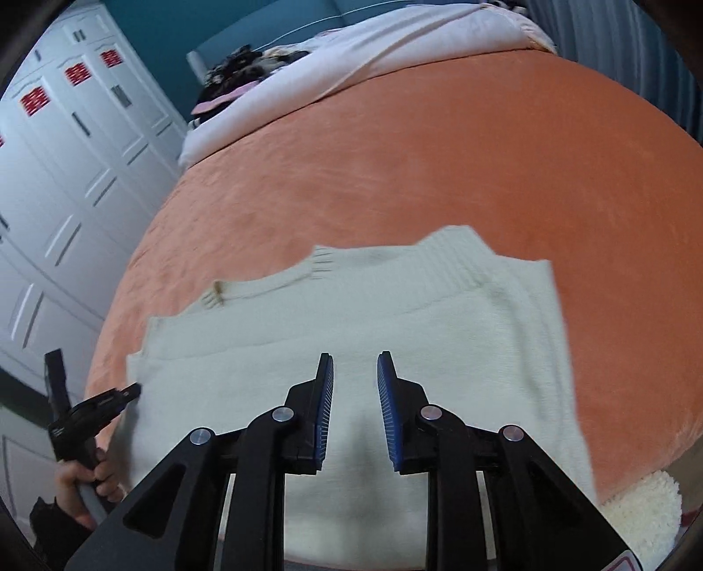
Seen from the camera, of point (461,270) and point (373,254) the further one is point (373,254).
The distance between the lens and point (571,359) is 14.7 centimetres.
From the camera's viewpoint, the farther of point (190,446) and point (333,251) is point (333,251).
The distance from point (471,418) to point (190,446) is 15.1 centimetres.
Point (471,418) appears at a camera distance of 14.4 centimetres.
